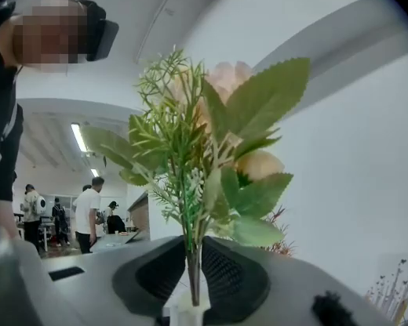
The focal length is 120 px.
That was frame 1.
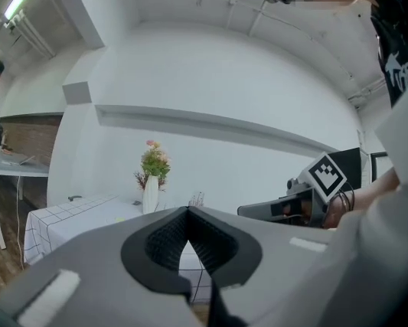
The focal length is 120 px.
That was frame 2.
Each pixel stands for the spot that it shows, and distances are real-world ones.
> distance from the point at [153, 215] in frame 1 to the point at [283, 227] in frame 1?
About 97.3cm
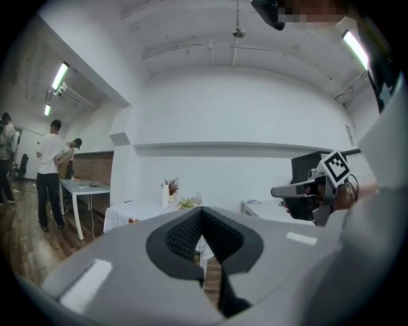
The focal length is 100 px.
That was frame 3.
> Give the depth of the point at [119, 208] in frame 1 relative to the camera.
About 319.2cm
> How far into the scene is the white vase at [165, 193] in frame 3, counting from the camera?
About 84.4cm
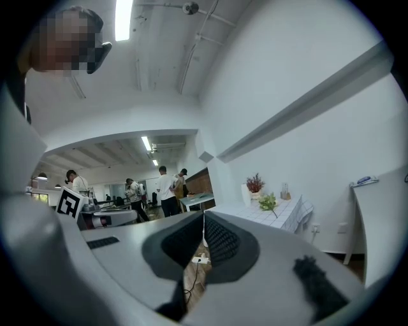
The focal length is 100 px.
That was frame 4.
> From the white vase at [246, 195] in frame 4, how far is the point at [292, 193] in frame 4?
About 48.2cm
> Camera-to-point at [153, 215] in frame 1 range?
About 92.9cm
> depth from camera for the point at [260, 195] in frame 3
About 111.8cm
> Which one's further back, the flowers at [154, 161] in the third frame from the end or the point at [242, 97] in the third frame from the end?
The point at [242, 97] in the third frame from the end
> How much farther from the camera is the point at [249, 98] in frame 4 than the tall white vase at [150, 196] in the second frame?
38.2cm
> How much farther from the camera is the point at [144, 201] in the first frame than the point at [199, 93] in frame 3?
74.7cm
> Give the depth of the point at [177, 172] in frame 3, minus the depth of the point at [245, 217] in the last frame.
69.2cm
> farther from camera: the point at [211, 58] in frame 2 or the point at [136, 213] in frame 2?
The point at [211, 58] in frame 2
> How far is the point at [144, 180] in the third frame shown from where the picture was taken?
About 130.6cm
